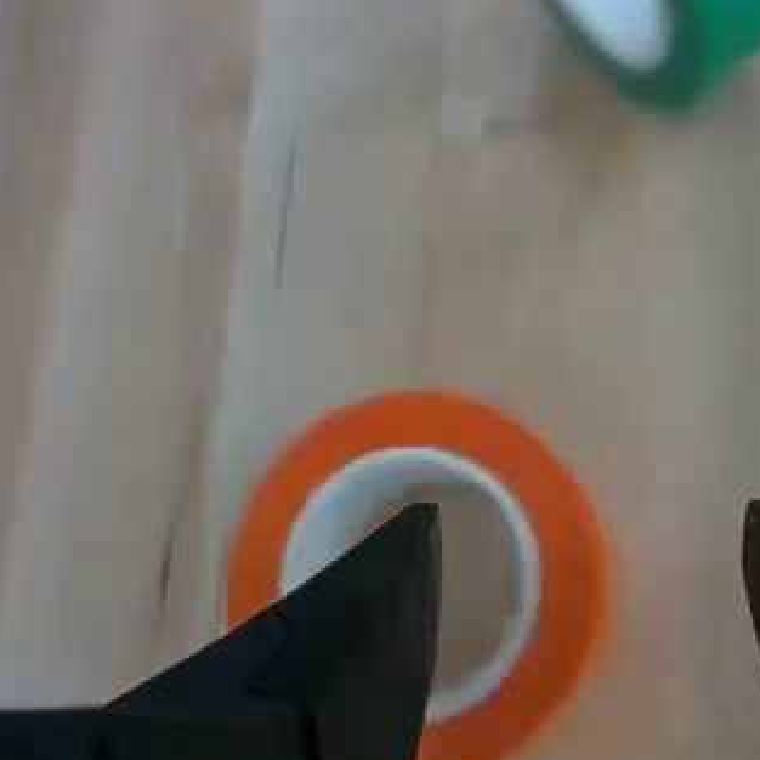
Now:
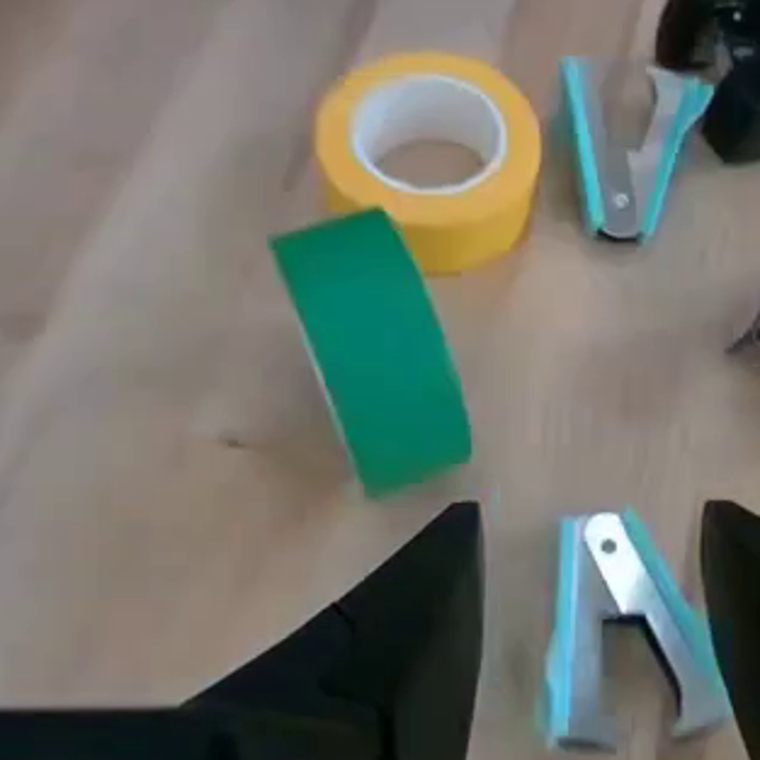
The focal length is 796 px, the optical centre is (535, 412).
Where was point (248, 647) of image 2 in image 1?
[605, 320]
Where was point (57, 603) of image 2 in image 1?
[387, 338]
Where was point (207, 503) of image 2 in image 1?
[500, 196]
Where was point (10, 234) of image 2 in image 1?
[190, 14]
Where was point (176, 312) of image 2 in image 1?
[386, 24]
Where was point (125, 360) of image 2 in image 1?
[355, 89]
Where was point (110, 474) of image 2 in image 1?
[388, 201]
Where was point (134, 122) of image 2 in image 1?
out of view
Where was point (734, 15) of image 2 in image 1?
out of view
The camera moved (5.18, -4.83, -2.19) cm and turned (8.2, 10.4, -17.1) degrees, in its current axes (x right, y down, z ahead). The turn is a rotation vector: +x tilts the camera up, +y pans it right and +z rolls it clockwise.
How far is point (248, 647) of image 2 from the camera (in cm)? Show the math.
Same point in image 1: (605, 320)
Lens distortion: small
Corrected for the turn = (605, 320) rotated by (-8.2, -10.4, 17.1) degrees = (469, 436)
Shift in x = 469 - 248 = 221 px
Pixels from centre = 469 - 535 = -66 px
Depth = (focal length * move right - pixels from centre * move ahead) / shift = (796 * 5.18 - (-66) * (-2.19)) / 221 = (4123.28 - 144.54) / 221 = 3978.74 / 221 = 18.0 cm
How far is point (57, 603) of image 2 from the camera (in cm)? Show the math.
Same point in image 1: (387, 338)
Lens distortion: small
Corrected for the turn = (387, 338) rotated by (-8.2, -10.4, 17.1) degrees = (247, 386)
Shift in y = 386 - 603 = -217 px
Pixels from centre = 386 - 412 = -26 px
Depth = (focal length * move down - pixels from centre * move ahead) / shift = (796 * (-4.83) - (-26) * (-2.19)) / (-217) = (-3844.68 - 56.94) / (-217) = -3901.62 / (-217) = 18.0 cm
